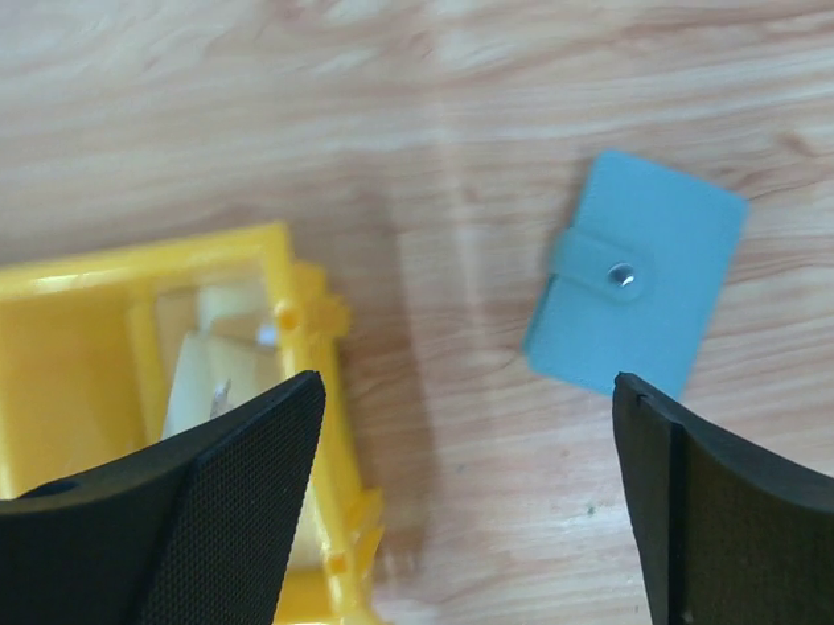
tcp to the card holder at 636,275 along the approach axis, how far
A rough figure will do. 4 inches
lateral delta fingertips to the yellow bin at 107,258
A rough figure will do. 5 inches left
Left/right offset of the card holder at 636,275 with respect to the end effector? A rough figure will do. 3 inches right
